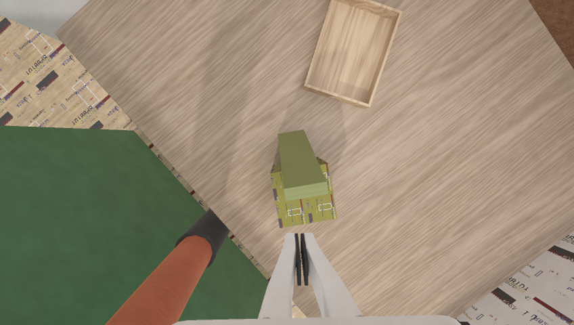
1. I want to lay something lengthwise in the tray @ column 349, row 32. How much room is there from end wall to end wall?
Roughly 0.179 m
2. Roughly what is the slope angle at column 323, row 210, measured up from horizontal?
Roughly 0 degrees
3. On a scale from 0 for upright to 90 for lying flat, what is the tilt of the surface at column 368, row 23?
Roughly 90 degrees
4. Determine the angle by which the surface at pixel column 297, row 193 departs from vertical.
Roughly 71 degrees
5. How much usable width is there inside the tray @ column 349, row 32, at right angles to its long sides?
Roughly 0.127 m
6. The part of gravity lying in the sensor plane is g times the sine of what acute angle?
Roughly 6 degrees
